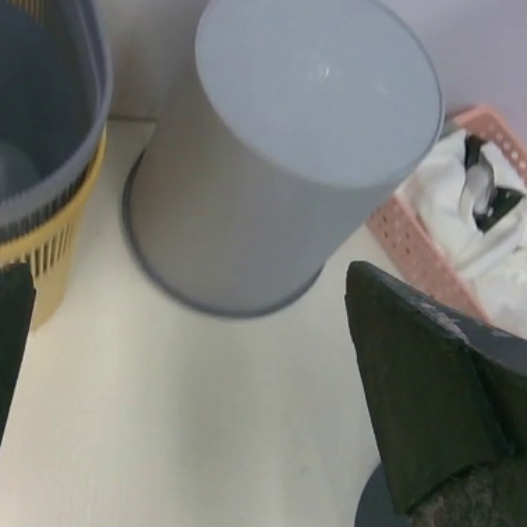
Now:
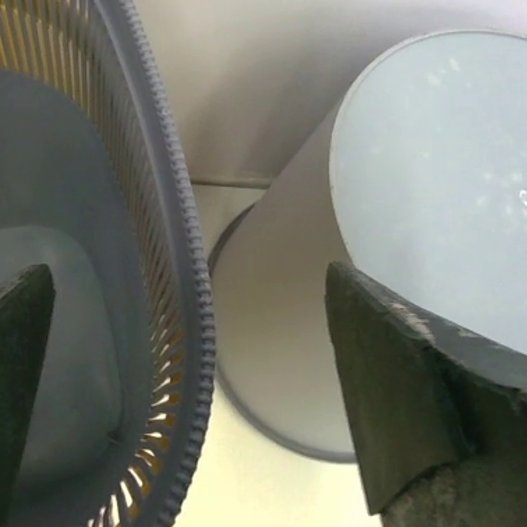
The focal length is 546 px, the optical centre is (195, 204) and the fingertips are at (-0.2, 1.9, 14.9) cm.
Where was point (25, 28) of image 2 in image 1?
out of view
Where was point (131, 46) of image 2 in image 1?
out of view
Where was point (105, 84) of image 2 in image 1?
[57, 4]
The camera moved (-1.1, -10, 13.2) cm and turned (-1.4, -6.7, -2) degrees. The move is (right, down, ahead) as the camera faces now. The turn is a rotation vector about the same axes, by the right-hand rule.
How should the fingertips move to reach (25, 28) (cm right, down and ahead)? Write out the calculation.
In image 1: out of view, so can't triangulate
Depth by eye: about 24.0 cm
Right of the camera = (x - centre x) * depth / focal length = (25 - 195) * 24.0 / 546 = -7.5 cm
Down from the camera = (y - centre y) * depth / focal length = (28 - 204) * 24.0 / 546 = -7.7 cm
Offset = (right, down, depth) - fingertips = (-7.5, -7.7, 24.0) - (-0.2, 1.9, 14.9) = (-7.3, -9.6, 9.1) cm
Would the fingertips close on that exact spot? no
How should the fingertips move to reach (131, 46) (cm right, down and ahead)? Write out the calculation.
In image 1: out of view, so can't triangulate
Depth by eye: about 17.9 cm
Right of the camera = (x - centre x) * depth / focal length = (131 - 195) * 17.9 / 546 = -2.1 cm
Down from the camera = (y - centre y) * depth / focal length = (46 - 204) * 17.9 / 546 = -5.2 cm
Offset = (right, down, depth) - fingertips = (-2.1, -5.2, 17.9) - (-0.2, 1.9, 14.9) = (-1.9, -7.1, 3.0) cm
Would the fingertips close on that exact spot? no
